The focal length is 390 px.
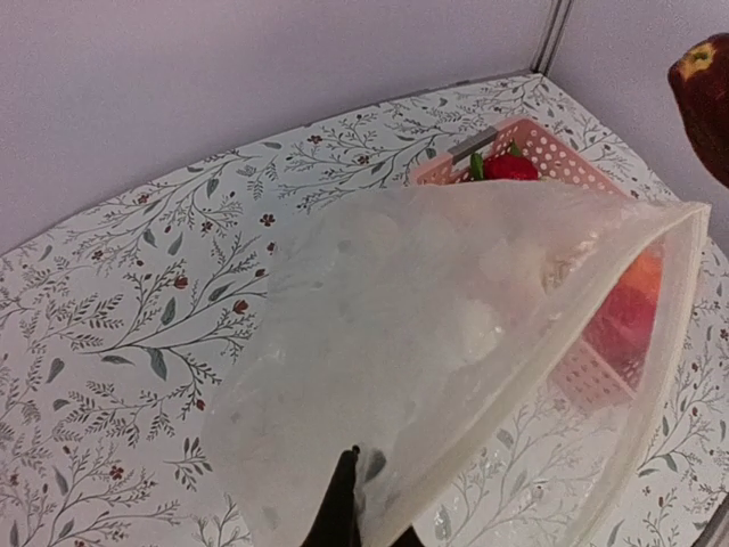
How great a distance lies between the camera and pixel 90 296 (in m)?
0.358

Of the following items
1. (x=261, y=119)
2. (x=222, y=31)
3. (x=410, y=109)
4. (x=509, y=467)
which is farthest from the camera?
(x=410, y=109)

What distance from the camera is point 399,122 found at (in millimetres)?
521

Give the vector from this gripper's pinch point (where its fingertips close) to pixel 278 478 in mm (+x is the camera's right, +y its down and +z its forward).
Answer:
(-67, 118, 186)

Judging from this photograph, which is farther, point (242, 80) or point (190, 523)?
point (242, 80)

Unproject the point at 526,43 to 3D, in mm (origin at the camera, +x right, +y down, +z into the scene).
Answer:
(322, -435, 620)

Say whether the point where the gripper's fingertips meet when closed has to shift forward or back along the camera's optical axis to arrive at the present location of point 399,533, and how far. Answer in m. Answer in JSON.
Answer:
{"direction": "back", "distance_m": 0.035}

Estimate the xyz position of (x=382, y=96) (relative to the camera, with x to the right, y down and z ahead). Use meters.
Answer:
(0.033, -0.269, 0.566)

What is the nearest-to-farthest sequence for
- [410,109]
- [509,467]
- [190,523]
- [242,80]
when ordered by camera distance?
[190,523]
[509,467]
[242,80]
[410,109]

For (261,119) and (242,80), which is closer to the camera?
(242,80)

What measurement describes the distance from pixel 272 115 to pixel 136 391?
0.382m

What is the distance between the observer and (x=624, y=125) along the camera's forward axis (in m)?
0.582

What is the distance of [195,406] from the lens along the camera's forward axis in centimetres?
31.0

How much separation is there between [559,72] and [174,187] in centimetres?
74.3

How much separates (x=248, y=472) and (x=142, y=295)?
21.1cm

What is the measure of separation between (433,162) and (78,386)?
1.380 feet

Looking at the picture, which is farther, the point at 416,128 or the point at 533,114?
the point at 533,114

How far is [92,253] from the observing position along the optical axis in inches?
15.24

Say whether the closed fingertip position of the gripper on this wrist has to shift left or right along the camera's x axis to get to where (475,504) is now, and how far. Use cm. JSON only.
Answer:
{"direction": "right", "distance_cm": 9.6}

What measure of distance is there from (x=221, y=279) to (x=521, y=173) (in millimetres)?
334

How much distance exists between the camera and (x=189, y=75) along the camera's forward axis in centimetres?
38.3

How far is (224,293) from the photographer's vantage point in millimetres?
371

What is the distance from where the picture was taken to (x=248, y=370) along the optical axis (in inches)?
13.02

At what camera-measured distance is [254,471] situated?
0.284m

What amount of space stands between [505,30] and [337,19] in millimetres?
337

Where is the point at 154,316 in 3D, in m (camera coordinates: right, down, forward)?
(-0.208, 0.048, 0.353)

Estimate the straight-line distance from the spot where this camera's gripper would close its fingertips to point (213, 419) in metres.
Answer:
0.260
